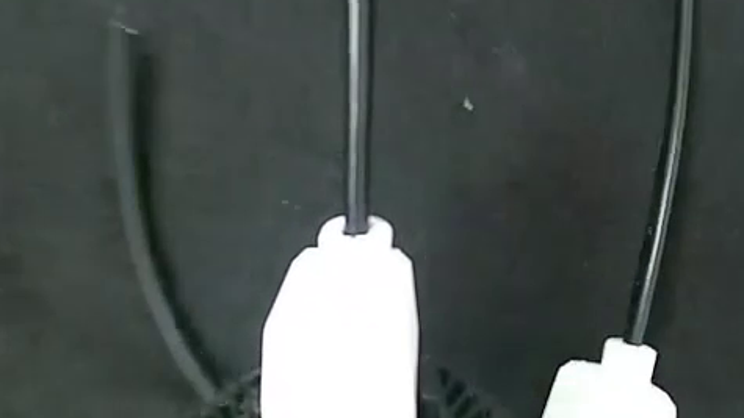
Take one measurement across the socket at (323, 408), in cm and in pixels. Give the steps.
Physical size ~ 2.4 cm
Endpoints: (260, 408), (415, 408)
Size in the image = 415 - 260 = 155 px
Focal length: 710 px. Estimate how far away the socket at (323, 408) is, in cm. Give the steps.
Depth = focal length * physical size / size in the image = 710 * 2.4 / 155 = 11.0 cm
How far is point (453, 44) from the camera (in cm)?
16.2
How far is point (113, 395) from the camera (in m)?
0.169
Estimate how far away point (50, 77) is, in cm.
16.3
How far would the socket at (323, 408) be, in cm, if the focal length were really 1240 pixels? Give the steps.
Depth = focal length * physical size / size in the image = 1240 * 2.4 / 155 = 19.2 cm
